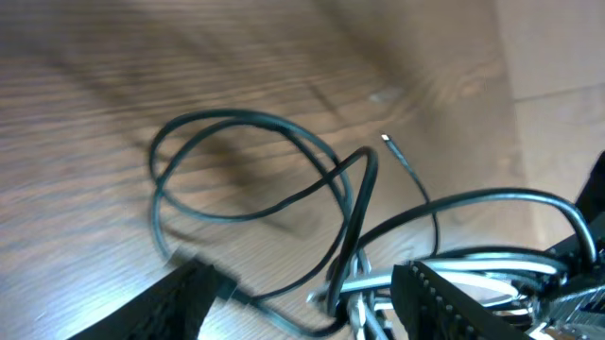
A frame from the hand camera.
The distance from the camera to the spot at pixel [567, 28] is 64.2 centimetres.
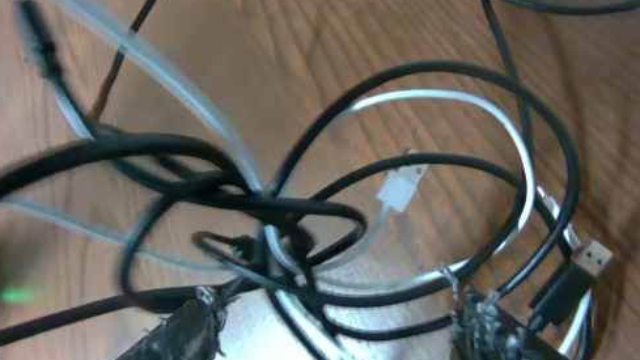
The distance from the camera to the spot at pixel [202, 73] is 37.2 centimetres.
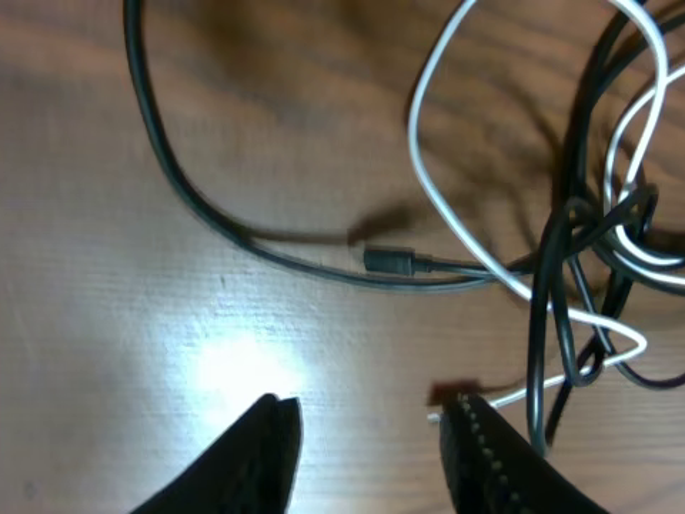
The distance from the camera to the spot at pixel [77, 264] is 16.5 centimetres.
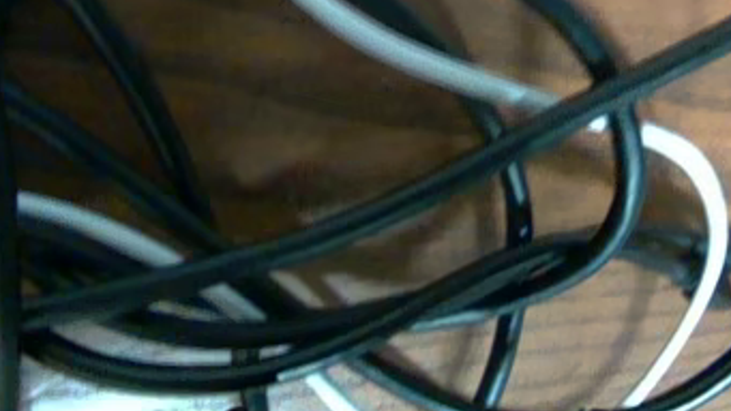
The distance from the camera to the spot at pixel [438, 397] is 12.9 centimetres.
